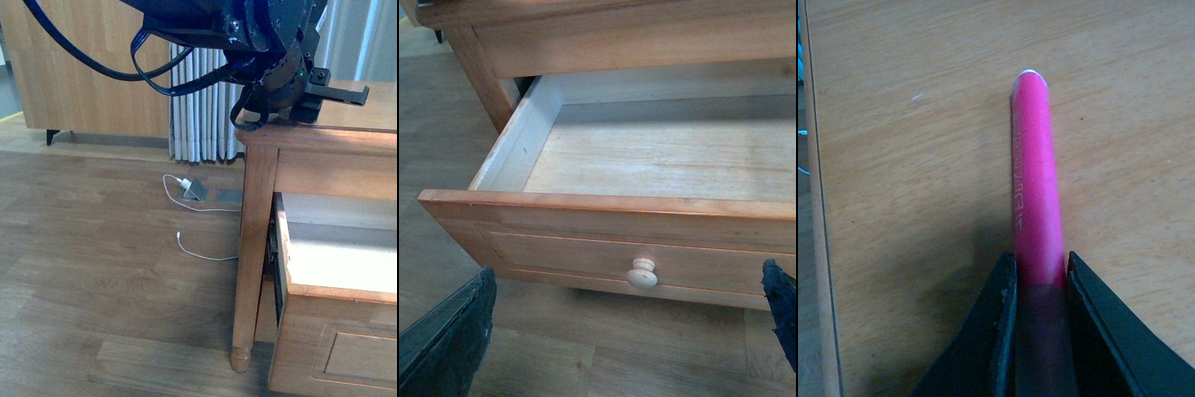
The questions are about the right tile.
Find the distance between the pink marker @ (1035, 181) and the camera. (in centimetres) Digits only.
11.2
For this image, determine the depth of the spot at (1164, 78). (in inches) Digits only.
5.9
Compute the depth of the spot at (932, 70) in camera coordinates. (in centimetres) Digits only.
16.8
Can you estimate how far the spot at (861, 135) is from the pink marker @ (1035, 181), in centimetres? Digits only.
8.4
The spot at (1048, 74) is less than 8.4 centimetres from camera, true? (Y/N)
N
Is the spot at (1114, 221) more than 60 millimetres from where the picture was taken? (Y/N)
Y
